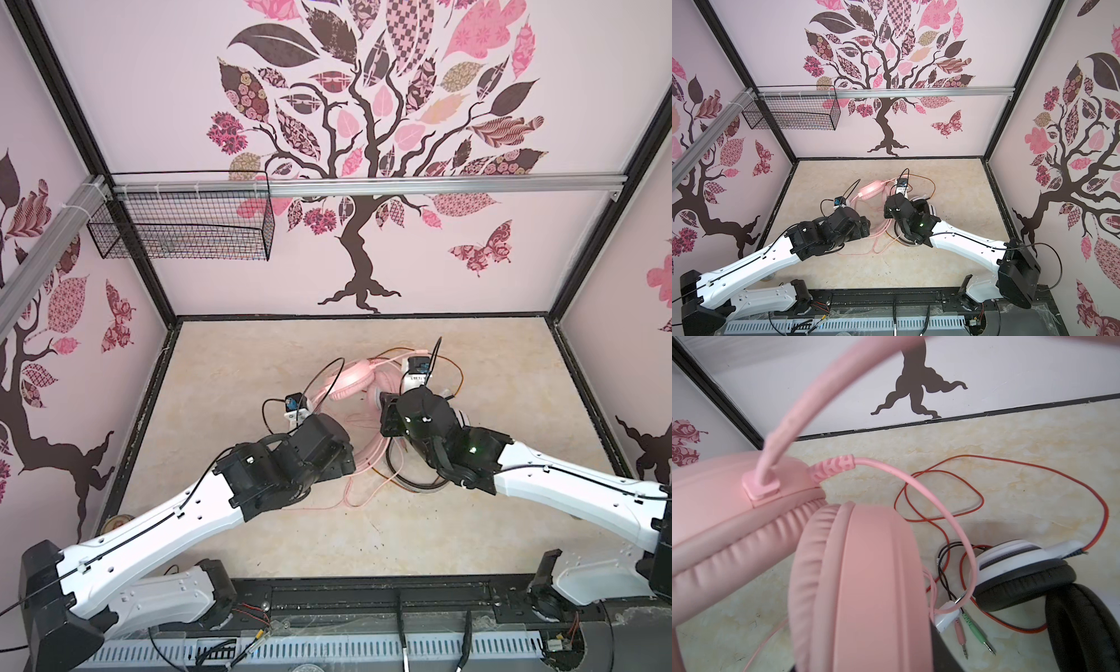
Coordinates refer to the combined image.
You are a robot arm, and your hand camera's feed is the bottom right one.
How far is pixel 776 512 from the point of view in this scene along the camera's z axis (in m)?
0.073

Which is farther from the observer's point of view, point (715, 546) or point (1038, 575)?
point (1038, 575)

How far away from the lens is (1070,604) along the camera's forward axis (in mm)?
196

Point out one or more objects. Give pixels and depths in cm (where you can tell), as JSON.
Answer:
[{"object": "white splitter", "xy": [945, 617], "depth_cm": 23.0}, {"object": "pink headset", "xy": [861, 583]}, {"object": "white-and-black headset", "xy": [1022, 568], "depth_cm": 20.3}]

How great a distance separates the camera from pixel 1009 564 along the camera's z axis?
0.685 ft

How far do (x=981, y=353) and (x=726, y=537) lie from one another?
0.534m

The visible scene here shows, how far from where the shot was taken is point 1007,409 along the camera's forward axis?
1.593 feet

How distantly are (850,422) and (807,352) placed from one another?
0.195 metres

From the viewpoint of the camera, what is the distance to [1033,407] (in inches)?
18.34

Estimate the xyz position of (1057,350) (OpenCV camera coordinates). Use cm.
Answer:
(32.2, -28.8, 40.5)

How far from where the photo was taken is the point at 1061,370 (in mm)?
428

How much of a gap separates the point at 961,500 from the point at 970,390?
0.281 metres

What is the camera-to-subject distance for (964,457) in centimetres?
41.7

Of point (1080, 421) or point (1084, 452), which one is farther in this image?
point (1080, 421)

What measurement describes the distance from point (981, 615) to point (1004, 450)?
0.293 m

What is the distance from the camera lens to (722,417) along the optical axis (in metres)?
0.540

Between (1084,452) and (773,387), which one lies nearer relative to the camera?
(1084,452)

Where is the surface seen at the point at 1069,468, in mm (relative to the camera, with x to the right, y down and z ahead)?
(295, -59, 358)
